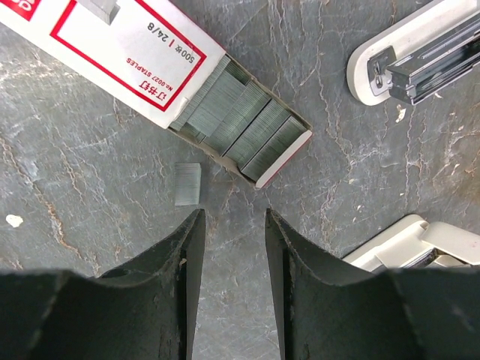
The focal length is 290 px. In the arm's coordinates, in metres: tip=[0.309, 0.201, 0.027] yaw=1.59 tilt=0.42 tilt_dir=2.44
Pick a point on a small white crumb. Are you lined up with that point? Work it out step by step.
Small white crumb: pixel (13, 220)
Where the gripper would land: (226, 199)
Offset right in the image ≈ -0.101 m
Offset up in the image ≈ 0.008 m, after correcting for the viewing angle (in raw pixels, the point is below the landing spot)
Image right, in the arm's axes = (cos(yaw), sin(yaw)) = (cos(1.59), sin(1.59)) = (-0.019, 1.000)
Image up, in the arm's axes = (-sin(yaw), cos(yaw)) = (-1.000, -0.019)
Move = offset right · image right + offset up · image up = -0.101 · (-0.019, 1.000) + 0.008 · (-1.000, -0.019) = (-0.006, -0.101) m
New position = tip + move = (0.309, 0.201) + (-0.006, -0.101) = (0.303, 0.100) m
Distance to move = √((-0.006)² + (-0.101)²) = 0.101 m
Lined up (within 0.02 m)? 0.101 ≥ 0.02, so no
